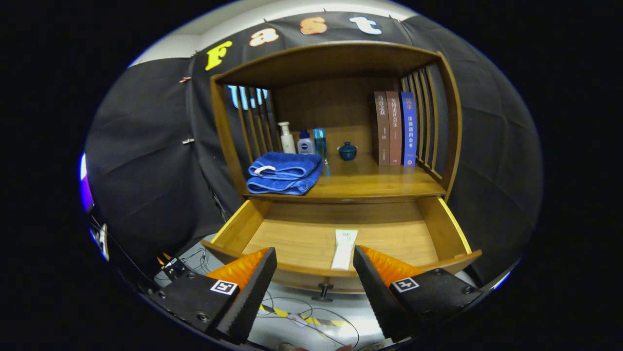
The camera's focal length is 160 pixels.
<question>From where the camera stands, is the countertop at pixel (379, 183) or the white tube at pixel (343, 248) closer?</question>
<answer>The closer one is the white tube.</answer>
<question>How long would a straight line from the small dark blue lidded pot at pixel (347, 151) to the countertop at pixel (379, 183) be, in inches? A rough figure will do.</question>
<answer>They're about 8 in apart.</answer>
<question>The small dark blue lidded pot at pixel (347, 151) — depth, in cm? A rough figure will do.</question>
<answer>Maybe 53 cm.</answer>
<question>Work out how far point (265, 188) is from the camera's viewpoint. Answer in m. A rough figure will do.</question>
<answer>I'd estimate 0.39 m.</answer>
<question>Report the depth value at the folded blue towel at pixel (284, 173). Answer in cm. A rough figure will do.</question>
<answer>39 cm or so.</answer>
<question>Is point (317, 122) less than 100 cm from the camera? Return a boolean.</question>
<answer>true</answer>
